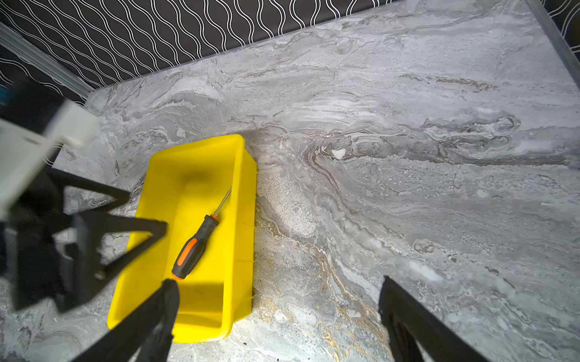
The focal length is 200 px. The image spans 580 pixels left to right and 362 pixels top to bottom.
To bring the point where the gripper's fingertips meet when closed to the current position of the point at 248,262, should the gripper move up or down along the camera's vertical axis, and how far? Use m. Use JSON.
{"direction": "down", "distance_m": 0.059}

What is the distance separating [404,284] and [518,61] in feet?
1.101

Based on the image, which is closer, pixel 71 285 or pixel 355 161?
pixel 71 285

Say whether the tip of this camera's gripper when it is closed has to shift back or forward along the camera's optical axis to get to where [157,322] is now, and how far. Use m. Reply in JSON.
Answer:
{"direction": "back", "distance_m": 0.018}

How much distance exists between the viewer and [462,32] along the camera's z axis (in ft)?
1.091

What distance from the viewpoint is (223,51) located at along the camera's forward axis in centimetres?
56.4

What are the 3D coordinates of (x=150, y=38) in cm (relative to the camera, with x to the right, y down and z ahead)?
(-36.3, -36.0, 56.3)

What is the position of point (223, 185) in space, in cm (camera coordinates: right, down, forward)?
(-10.6, 1.6, 37.0)

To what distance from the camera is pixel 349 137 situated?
0.330 metres

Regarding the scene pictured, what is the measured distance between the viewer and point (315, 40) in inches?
17.24

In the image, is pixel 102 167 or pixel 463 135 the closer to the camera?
pixel 463 135

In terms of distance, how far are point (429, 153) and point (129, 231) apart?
366mm

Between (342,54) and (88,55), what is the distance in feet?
2.514

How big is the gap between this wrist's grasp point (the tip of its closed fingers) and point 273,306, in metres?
0.215

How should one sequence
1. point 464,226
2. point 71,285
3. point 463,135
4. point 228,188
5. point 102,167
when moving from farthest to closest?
1. point 102,167
2. point 228,188
3. point 463,135
4. point 464,226
5. point 71,285

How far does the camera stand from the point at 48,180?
197mm

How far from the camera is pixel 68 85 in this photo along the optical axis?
702 millimetres

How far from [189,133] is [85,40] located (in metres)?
0.473

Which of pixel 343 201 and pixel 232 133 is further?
pixel 232 133

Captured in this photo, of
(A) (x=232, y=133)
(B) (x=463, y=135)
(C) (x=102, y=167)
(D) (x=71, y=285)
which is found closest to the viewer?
(D) (x=71, y=285)

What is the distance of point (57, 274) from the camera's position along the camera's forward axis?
159mm

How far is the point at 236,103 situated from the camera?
446mm

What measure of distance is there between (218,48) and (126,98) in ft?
1.040

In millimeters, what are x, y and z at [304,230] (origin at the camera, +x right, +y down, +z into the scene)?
(34, 75, 299)

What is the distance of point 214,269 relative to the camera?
0.316 meters

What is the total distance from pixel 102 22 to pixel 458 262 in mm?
885

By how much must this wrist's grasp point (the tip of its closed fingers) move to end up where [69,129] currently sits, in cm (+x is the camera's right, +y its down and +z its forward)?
(-15.8, -8.3, 5.8)
